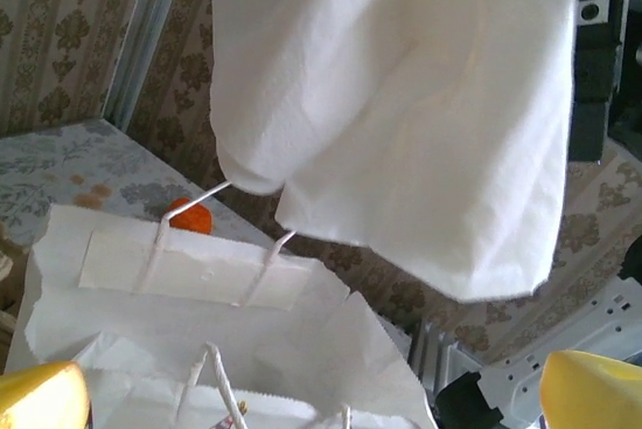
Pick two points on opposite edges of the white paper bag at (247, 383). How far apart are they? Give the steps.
Actual span ≈ 21.8 cm
Endpoints: (14, 337), (432, 421)
Apparent span = √((432 - 14)² + (421 - 337)²) = 426 px
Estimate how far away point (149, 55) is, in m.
0.87
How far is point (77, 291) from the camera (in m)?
0.28
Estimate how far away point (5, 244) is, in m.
0.43
